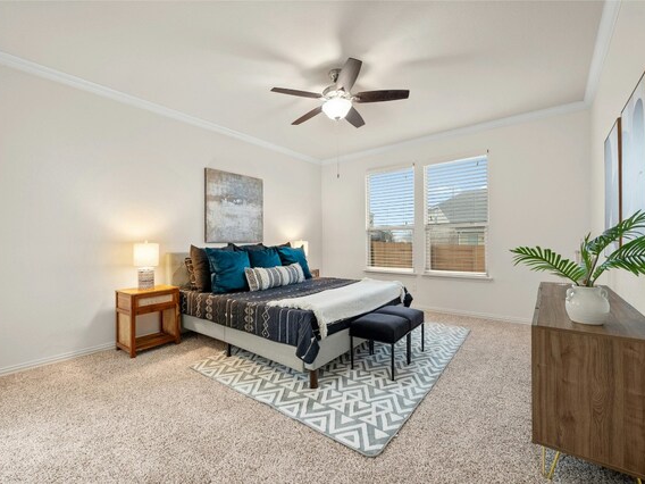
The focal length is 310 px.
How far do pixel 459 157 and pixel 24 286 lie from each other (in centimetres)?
528

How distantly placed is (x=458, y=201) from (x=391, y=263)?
1.44 metres

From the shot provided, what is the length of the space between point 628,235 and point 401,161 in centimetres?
355

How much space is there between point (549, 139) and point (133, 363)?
5331 mm

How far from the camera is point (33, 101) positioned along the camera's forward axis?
109 inches

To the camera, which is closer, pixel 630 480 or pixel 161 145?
pixel 630 480

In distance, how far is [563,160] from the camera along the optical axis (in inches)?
156

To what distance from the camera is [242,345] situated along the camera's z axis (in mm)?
2923

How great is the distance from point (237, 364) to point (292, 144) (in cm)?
361

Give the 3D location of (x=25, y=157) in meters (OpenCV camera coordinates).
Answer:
(-2.66, -0.76, 2.71)

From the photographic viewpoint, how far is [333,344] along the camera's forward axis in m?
2.64

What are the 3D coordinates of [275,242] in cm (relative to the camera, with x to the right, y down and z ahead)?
(-80, 1, 523)

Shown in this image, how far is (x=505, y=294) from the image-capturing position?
4.33 m

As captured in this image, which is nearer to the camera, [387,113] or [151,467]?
[151,467]

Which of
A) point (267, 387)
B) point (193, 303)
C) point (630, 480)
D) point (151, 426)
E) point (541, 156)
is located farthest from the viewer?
point (541, 156)

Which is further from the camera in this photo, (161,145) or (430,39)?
(161,145)

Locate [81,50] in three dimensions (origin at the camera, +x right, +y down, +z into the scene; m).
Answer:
(-2.03, -1.61, 2.56)

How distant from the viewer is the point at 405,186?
17.1ft

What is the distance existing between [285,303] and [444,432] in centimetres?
145

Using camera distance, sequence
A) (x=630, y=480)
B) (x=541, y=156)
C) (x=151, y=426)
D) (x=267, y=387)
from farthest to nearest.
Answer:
1. (x=541, y=156)
2. (x=267, y=387)
3. (x=151, y=426)
4. (x=630, y=480)

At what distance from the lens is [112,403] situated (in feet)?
7.12

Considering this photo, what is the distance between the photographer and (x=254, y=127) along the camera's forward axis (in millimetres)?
4408

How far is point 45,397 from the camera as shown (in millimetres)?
2243
